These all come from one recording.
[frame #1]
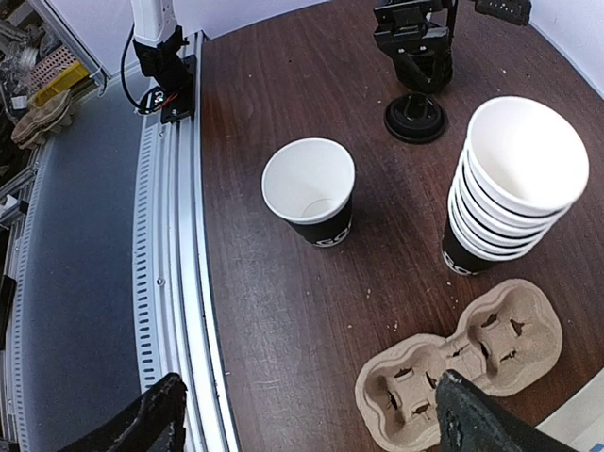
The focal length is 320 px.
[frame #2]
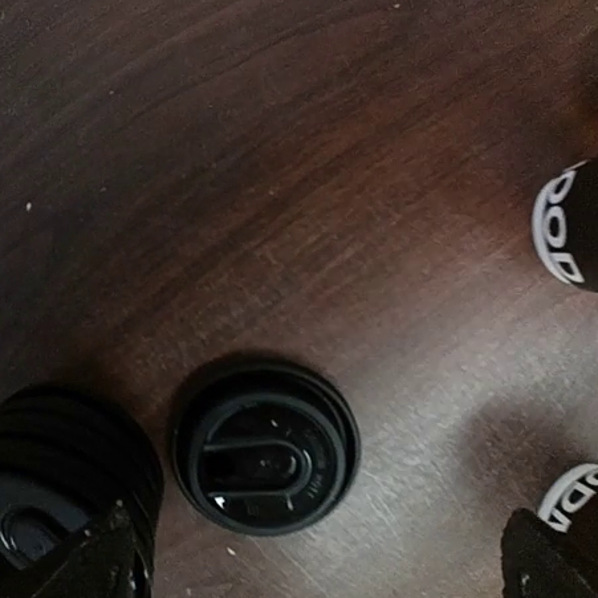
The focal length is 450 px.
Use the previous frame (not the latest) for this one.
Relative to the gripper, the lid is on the right.
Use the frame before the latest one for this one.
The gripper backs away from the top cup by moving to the left.
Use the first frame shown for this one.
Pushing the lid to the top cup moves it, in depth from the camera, closer
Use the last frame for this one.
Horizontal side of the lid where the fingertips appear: right
